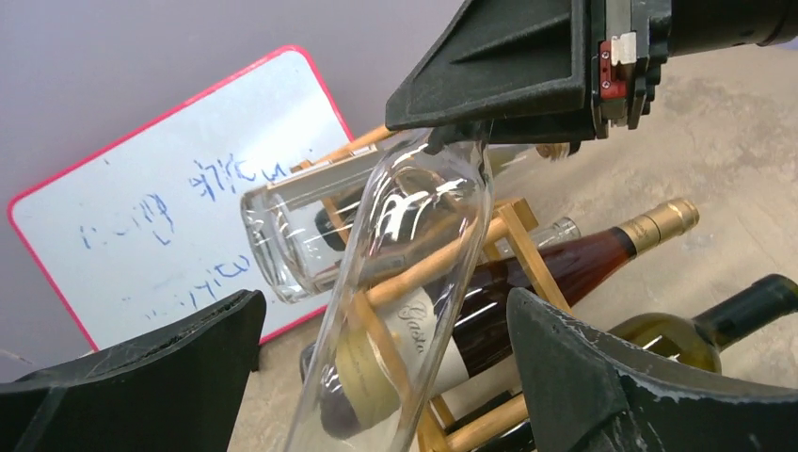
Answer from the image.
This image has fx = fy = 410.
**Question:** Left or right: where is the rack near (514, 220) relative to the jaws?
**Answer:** I'd say right.

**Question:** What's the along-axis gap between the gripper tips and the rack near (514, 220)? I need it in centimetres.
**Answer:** The rack near (514, 220) is 8.4 cm ahead.

